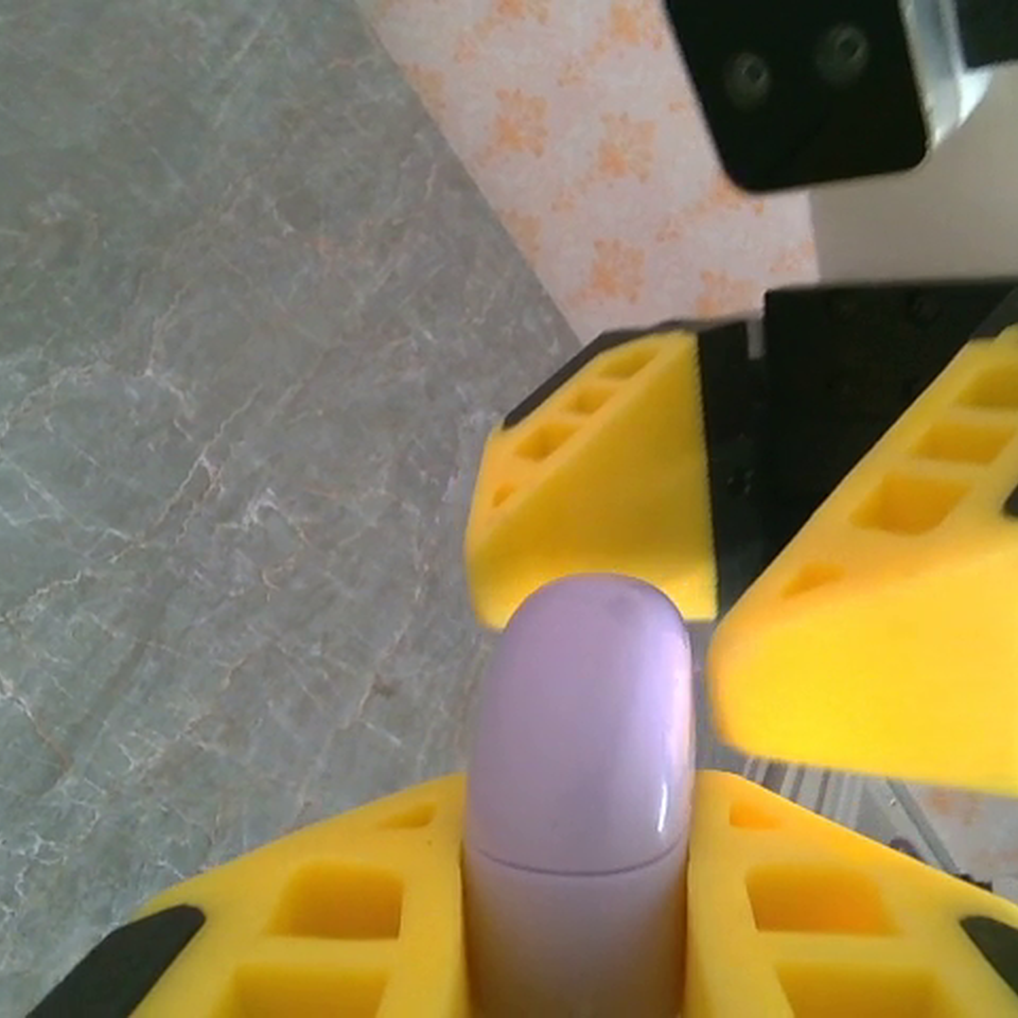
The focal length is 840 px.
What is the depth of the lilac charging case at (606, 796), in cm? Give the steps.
True span ~ 1.9 cm
Edges: (467, 796), (692, 796)
Apparent span = 692 - 467 = 225 px
Distance from the camera = focal length * true span / apparent span = 840 * 1.9 / 225 = 7.1 cm
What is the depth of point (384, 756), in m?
0.373
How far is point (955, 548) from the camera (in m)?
0.085
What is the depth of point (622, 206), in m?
0.666
